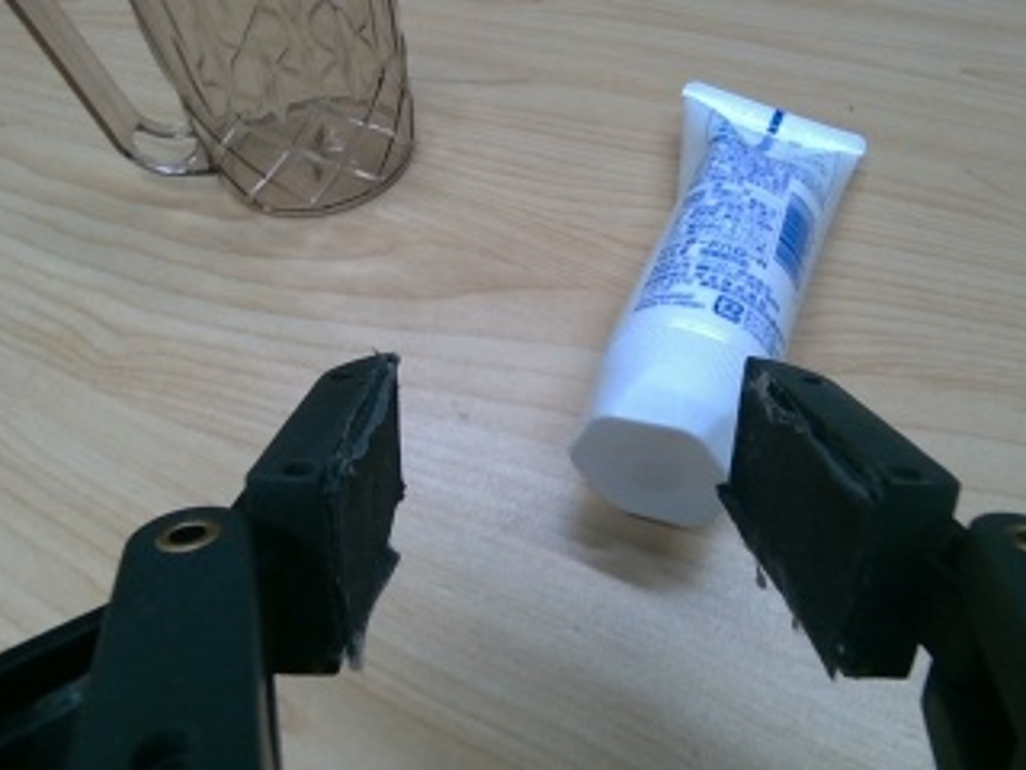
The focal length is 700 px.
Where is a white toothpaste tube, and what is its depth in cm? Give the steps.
Pixel: (723, 274)
Opposite edges: (635, 287), (787, 337)
Size in pixels = sqrt((787 - 635)^2 + (337 - 287)^2) = 160 px
True size: about 3.6 cm
Distance from the camera = focal length * true size / size in pixels = 700 * 3.6 / 160 = 15.8 cm
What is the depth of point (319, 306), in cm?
20.7
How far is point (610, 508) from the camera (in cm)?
16.6
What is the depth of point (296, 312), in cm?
20.7
